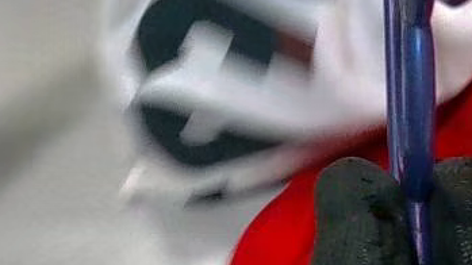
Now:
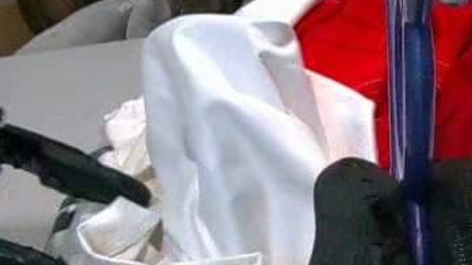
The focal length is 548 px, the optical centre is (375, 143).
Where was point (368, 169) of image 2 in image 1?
on the gripper
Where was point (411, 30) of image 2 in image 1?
on the gripper
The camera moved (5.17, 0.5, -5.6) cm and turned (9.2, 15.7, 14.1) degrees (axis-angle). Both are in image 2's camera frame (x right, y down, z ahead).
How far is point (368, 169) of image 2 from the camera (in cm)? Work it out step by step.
Same point in image 1: it moves with the camera, so can't triangulate
Depth by eye ≈ 9.4 cm
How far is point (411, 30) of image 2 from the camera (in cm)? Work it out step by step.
Same point in image 1: it moves with the camera, so can't triangulate
Depth by eye ≈ 8.7 cm
